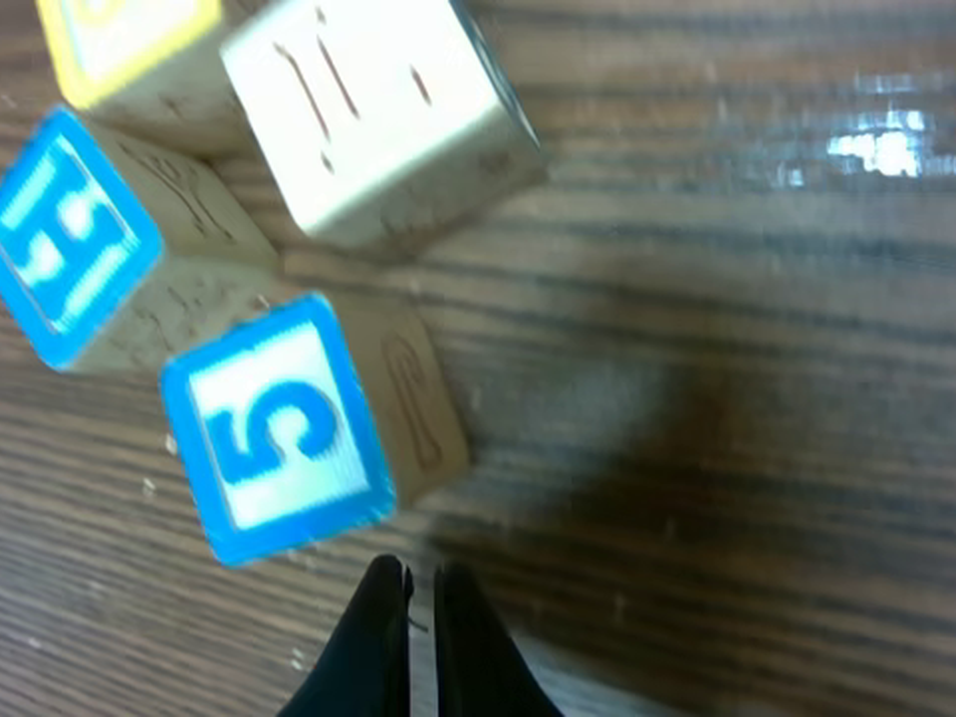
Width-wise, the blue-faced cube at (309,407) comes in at 4.0cm.
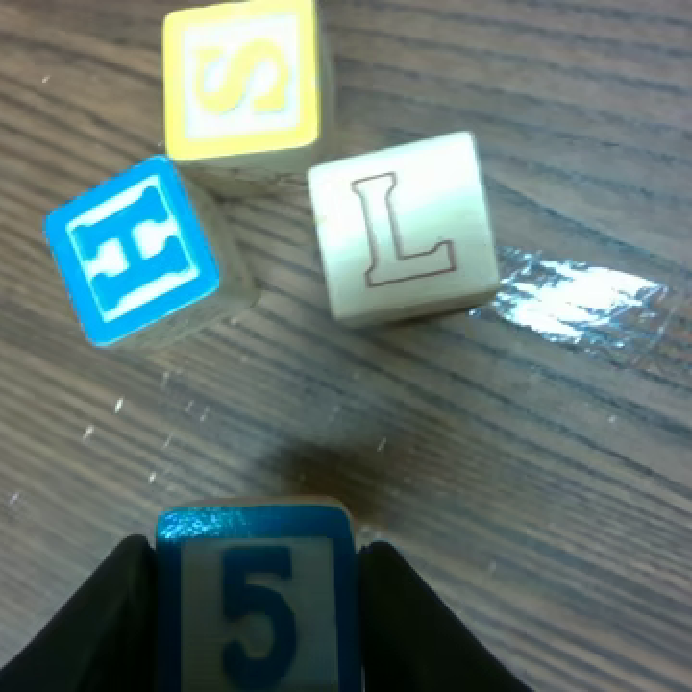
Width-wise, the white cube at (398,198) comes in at 3.0cm.
